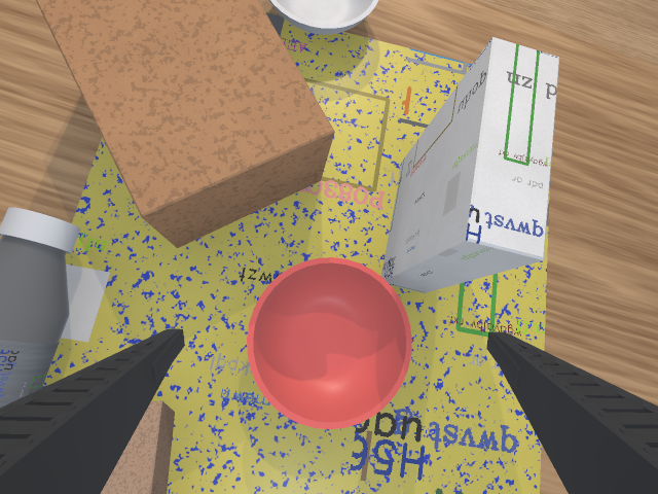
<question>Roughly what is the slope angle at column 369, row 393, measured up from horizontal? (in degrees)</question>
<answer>61 deg</answer>
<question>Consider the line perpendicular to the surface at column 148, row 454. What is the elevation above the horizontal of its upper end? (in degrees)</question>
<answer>69 deg</answer>
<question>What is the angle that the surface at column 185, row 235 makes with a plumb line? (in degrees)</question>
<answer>0 deg</answer>
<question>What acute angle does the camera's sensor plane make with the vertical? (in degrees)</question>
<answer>75 deg</answer>
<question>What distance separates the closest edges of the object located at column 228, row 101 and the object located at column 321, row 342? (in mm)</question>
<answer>43mm</answer>
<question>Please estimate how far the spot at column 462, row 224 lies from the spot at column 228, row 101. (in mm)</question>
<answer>117mm</answer>
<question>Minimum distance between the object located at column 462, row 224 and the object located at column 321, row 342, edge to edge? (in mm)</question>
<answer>5mm</answer>
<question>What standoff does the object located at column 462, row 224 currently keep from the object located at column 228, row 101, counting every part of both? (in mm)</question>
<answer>48mm</answer>
